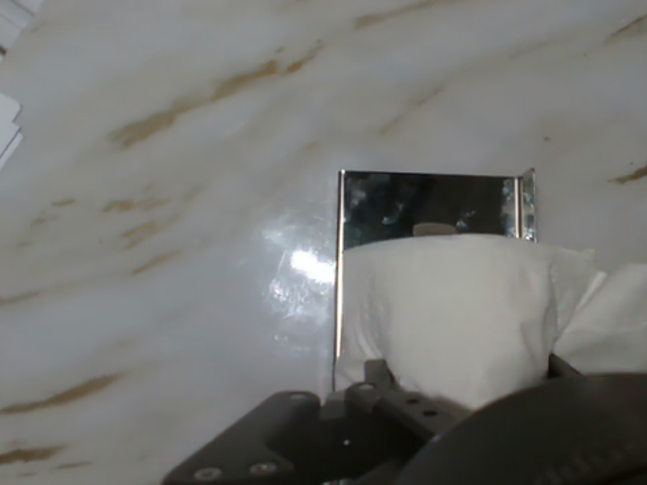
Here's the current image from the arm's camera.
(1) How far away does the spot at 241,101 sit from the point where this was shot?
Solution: 348 mm
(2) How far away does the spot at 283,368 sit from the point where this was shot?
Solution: 324 mm
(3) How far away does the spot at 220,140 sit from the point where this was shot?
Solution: 347 mm
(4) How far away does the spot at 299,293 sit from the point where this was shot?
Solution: 328 mm
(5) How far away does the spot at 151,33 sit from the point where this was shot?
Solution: 361 mm
